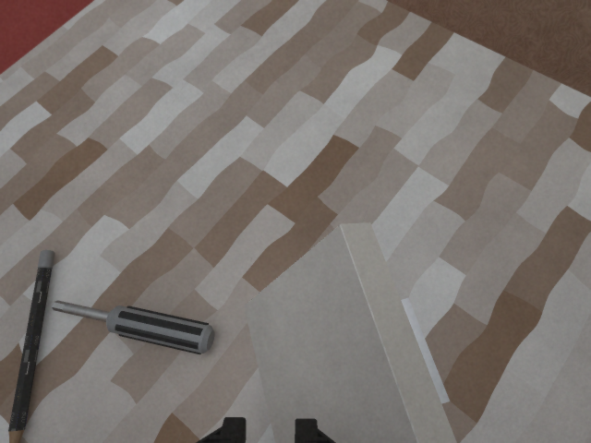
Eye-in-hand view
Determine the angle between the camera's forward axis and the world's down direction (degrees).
22
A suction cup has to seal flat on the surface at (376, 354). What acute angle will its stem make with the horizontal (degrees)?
34
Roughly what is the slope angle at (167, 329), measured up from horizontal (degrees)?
8
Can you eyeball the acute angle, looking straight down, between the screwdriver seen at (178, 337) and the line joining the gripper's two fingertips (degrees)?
11
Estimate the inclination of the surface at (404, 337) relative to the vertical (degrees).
56
